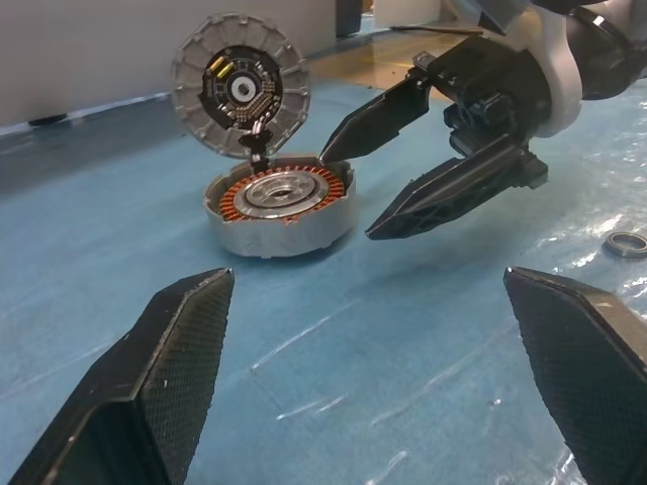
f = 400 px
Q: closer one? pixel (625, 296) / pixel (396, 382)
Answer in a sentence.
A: Out of pixel (625, 296) and pixel (396, 382), closest to the camera is pixel (396, 382).
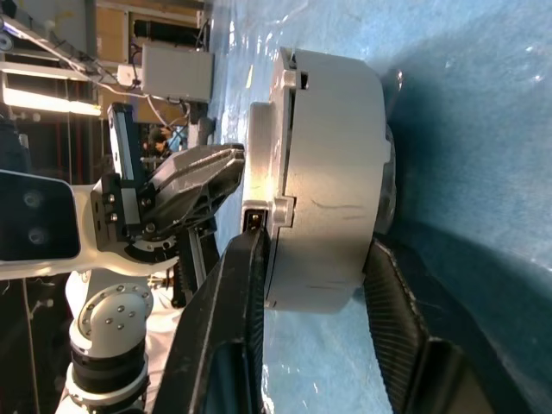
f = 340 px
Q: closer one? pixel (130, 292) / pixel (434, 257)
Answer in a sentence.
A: Out of pixel (130, 292) and pixel (434, 257), closest to the camera is pixel (434, 257).
